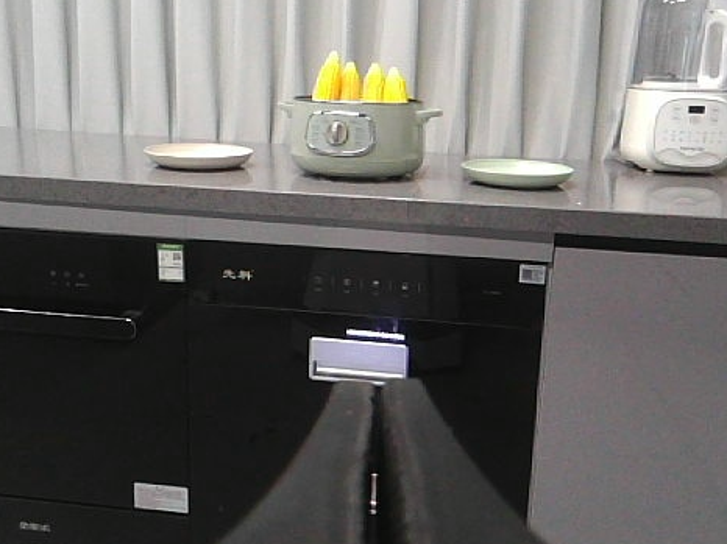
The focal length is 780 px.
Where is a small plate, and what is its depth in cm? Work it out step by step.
Location: (226, 158)
Opposite edges: (148, 156), (248, 156)
Size in the image = 248 - 148 = 100 px
Real size ~ 17.4 cm
Distance = focal length * real size / size in the image = 780 * 17.4 / 100 = 135.7 cm
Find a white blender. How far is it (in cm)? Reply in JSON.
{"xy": [680, 92], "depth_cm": 151.9}
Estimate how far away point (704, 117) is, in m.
1.508
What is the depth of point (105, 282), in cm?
130.5
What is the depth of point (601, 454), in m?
1.265
